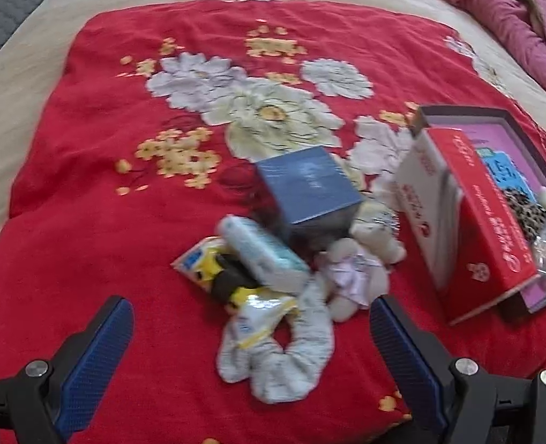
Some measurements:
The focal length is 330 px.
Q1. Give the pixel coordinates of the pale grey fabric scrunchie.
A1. <284, 348>

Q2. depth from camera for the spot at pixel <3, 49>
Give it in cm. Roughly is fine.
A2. 47

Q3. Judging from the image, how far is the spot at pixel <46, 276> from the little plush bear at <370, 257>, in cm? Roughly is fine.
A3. 30

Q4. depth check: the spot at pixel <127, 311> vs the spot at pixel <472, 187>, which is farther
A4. spot at pixel <472, 187>

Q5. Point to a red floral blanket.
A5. <129, 263>

